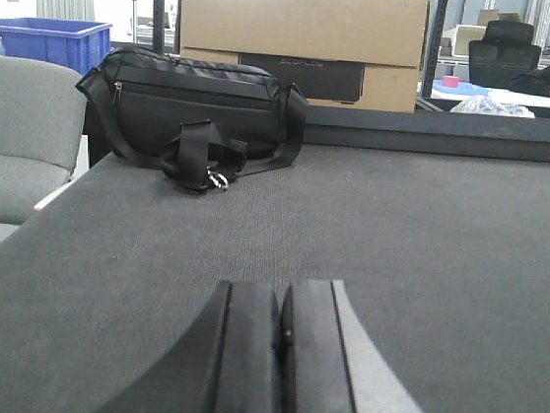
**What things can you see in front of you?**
I can see a black bag with a strap, a cardboard box, a blue bin, chairs and a dark tabletop.

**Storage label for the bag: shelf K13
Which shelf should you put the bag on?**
The bag should go on shelf K13.

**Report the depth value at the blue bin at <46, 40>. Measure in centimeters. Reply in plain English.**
Seen from the camera, the blue bin at <46, 40> lies at a depth of 136 centimetres.

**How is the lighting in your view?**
Fairly bright and even

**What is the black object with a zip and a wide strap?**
It's a black shoulder bag.

